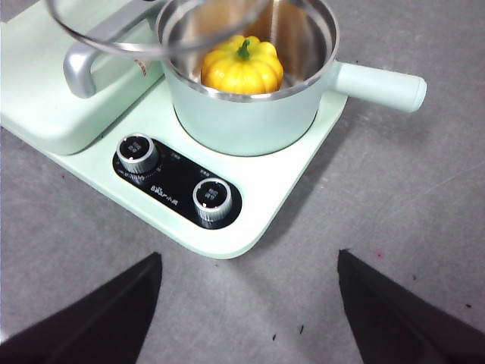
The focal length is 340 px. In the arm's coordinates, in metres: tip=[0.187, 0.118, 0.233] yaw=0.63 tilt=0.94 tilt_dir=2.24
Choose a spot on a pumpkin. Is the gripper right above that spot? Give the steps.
Pumpkin: pixel (242, 67)
Spot straight below the gripper: (256, 344)
Offset right in the picture: about -0.012 m
Offset up in the picture: about 0.219 m
Picture right, in the arm's axes = (cos(yaw), sin(yaw)) = (cos(0.63), sin(0.63)) = (0.808, 0.589)
Picture up, in the arm's axes = (-sin(yaw), cos(yaw)) = (-0.589, 0.808)
Move = offset right * picture right + offset up * picture up = -0.012 * (0.808, 0.589) + 0.219 * (-0.589, 0.808) = (-0.139, 0.170) m
Target = tip + move = (0.187, 0.118) + (-0.139, 0.170) = (0.048, 0.288) m
Distance to move = sqrt((-0.139)^2 + 0.170^2) = 0.220 m
Lined up (within 0.02 m)? 0.220 >= 0.02, so no
